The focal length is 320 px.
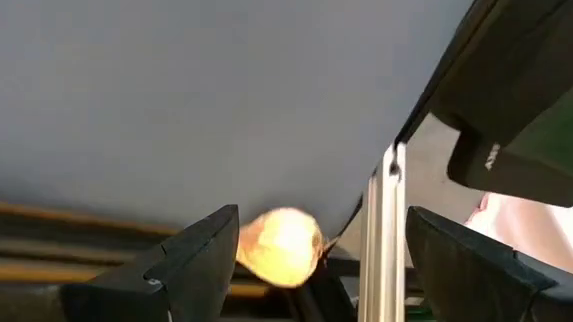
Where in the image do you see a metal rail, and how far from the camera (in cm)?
(390,241), 19.9 cm

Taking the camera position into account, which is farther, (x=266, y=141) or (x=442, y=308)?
(x=266, y=141)

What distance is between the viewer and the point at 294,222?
17.5 cm

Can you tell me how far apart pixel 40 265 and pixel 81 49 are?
11.9cm

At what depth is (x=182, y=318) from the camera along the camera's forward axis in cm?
6.9

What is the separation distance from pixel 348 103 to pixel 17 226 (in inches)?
7.39

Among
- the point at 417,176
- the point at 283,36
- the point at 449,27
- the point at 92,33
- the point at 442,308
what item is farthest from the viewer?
the point at 417,176

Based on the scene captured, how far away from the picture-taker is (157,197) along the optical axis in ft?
0.614

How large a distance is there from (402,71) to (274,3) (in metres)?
0.085

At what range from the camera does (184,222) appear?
0.204 metres

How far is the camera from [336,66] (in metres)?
0.173

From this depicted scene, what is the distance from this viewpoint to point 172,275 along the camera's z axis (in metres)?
0.063

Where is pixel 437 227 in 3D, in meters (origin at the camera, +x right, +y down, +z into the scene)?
(0.039, 0.017, 0.084)

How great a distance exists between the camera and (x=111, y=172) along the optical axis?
0.170 metres

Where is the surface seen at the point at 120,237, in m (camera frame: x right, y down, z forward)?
(-0.098, 0.045, 0.188)

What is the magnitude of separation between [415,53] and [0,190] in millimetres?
229

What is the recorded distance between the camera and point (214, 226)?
8.7 cm

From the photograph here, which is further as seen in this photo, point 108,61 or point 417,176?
point 417,176
